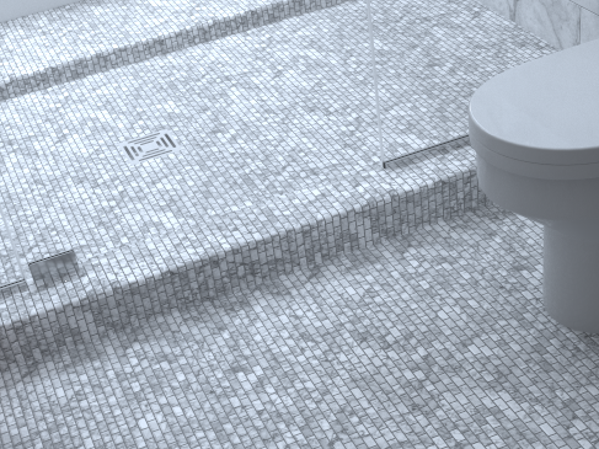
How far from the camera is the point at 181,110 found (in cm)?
434

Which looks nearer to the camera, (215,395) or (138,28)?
(215,395)

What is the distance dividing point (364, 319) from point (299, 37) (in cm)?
271

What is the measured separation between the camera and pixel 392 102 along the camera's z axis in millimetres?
4500

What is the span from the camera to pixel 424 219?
8.03 feet

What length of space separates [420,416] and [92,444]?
0.60 m

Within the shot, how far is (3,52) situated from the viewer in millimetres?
4655

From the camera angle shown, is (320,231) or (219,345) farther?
(320,231)

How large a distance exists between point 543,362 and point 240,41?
9.65 ft

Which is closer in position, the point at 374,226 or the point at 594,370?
the point at 594,370

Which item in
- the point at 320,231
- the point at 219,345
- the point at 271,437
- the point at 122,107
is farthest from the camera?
the point at 122,107

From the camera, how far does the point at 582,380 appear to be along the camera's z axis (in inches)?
77.5

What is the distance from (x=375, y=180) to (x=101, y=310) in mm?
674

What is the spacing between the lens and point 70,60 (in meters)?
4.53

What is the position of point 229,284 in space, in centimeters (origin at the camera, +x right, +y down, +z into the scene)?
(-15, 13, 232)

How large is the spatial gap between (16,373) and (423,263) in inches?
34.7

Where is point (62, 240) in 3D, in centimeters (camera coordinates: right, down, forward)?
(-86, 6, 396)

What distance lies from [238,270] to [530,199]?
711mm

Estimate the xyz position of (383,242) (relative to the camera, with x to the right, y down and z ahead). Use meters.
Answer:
(0.18, 0.04, 2.42)

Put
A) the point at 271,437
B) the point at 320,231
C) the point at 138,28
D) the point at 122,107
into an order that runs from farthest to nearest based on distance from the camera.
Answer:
the point at 138,28, the point at 122,107, the point at 320,231, the point at 271,437

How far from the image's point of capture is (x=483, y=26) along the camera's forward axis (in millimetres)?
4974

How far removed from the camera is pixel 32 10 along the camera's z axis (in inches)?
192

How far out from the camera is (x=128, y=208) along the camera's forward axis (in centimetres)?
401
